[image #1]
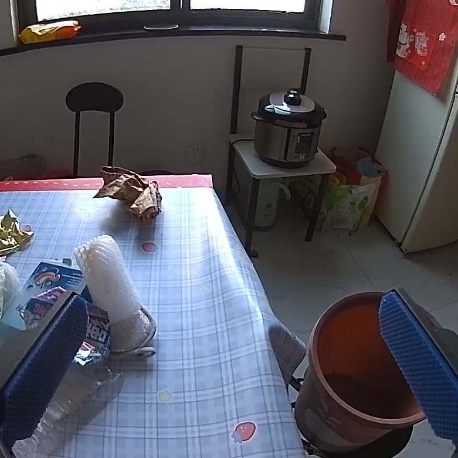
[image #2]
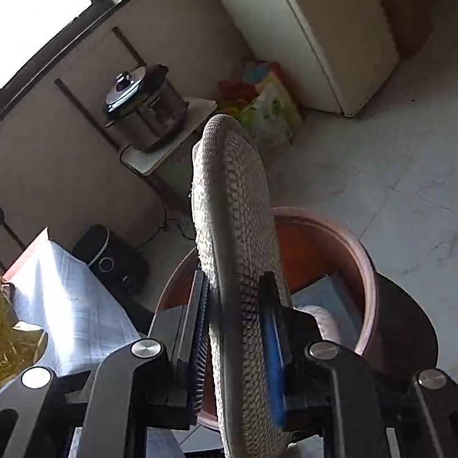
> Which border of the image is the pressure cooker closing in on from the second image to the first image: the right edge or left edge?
right edge
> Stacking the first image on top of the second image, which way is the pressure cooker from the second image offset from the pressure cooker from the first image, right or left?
left
